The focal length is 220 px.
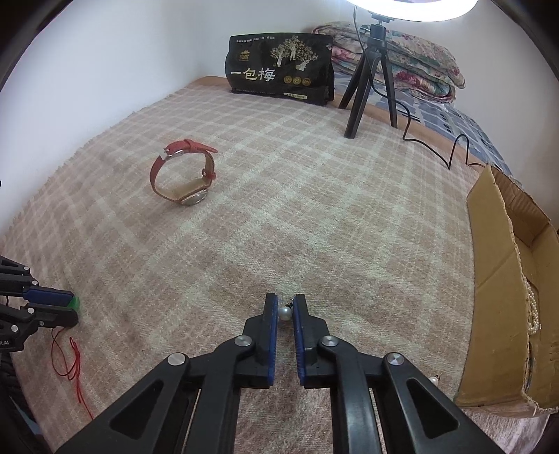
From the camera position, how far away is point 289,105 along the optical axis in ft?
1.095

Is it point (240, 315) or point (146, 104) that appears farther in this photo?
point (146, 104)

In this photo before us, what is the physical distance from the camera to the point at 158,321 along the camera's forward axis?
0.386 ft

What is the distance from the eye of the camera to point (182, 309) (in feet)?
0.408

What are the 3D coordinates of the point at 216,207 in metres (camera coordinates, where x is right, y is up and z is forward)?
(-0.056, 0.030, 0.177)

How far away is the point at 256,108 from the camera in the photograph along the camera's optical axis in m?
0.321

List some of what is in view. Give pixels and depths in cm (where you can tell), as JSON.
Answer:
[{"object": "plaid blanket", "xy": [314, 195], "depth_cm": 18.7}, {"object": "red watch", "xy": [183, 171], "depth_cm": 20.9}, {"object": "pearl earring", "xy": [284, 313], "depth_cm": 12.2}, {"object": "cardboard box", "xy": [496, 279]}]

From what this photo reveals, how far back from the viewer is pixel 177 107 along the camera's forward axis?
34.8 cm

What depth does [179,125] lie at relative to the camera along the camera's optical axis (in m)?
0.286

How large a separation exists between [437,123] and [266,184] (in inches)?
25.60

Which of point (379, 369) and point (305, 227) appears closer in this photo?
point (379, 369)

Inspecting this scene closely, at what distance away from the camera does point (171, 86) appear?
0.416 meters

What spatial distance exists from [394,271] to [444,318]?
0.187 ft

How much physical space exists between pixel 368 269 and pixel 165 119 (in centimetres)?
40.7

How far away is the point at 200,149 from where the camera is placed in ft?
0.521

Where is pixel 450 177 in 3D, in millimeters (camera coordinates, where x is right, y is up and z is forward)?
(248, 95, 232)

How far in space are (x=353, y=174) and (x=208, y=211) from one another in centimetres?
15.0

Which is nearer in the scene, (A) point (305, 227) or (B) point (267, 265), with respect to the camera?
(B) point (267, 265)
